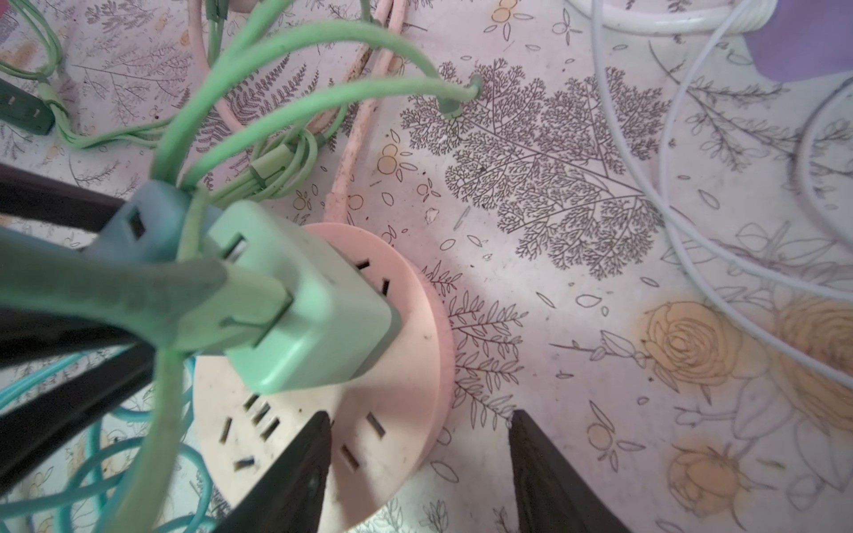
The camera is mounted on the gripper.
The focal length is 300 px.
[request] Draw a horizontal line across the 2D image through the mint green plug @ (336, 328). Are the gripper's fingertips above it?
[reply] No.
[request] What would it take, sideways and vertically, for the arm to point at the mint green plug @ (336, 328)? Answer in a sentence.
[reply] I'd say 1.8 cm to the left and 4.5 cm up.
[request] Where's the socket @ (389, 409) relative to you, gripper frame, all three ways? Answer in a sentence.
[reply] I'd say 0.9 cm to the left, 0.3 cm up and 0.4 cm forward.
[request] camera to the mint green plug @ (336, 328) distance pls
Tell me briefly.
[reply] Maybe 6.6 cm.
